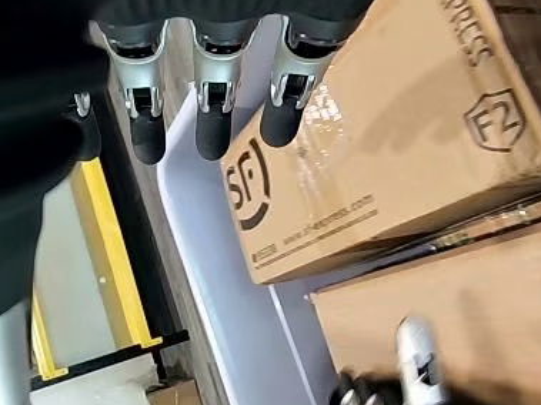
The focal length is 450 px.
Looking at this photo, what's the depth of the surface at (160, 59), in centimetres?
That's 13.4 centimetres.
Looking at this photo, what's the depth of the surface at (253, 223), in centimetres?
That's 39.3 centimetres.
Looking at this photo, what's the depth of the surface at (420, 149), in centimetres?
That's 25.4 centimetres.
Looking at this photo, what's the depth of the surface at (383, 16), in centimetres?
That's 25.8 centimetres.
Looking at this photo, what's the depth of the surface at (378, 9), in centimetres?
That's 26.0 centimetres.
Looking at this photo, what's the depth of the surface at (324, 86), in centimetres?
That's 30.0 centimetres.
